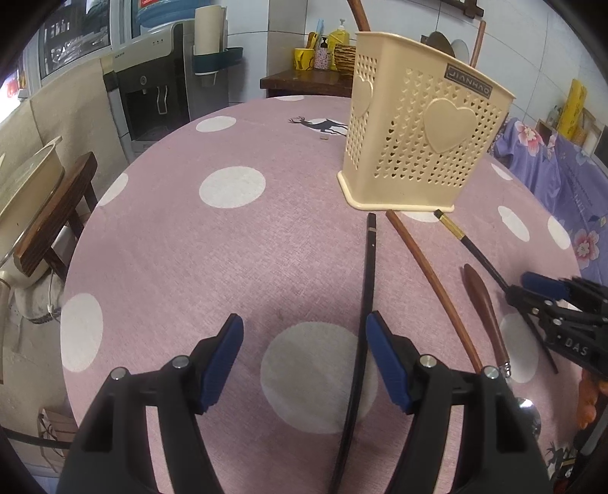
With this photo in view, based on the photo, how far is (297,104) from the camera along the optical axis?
15.44 inches

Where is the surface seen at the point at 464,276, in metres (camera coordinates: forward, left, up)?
(0.170, -0.140, -0.018)

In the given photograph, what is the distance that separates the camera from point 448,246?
0.189m

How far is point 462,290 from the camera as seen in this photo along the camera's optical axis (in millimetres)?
161

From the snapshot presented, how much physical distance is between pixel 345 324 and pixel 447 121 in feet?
0.555

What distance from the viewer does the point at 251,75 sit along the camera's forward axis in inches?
25.17

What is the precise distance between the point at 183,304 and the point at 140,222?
0.109 meters

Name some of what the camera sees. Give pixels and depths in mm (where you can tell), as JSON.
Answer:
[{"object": "pink white-dotted cloth", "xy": [266, 236], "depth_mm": 180}, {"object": "purple floral-covered seat", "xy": [562, 167]}, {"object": "grey-and-black water dispenser", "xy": [152, 95]}]

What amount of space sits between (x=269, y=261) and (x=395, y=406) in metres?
0.129

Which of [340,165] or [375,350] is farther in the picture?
[340,165]

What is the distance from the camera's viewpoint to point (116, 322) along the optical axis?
123mm

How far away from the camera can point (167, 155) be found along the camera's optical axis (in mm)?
255

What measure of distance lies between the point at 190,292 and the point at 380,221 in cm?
16.6

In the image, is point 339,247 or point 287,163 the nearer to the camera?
point 339,247

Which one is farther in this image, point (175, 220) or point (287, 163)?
point (287, 163)

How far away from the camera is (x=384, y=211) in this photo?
20.9 centimetres

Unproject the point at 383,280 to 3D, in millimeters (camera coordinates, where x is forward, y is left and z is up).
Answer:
(163, -58, -18)

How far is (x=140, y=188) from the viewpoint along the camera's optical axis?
212 mm
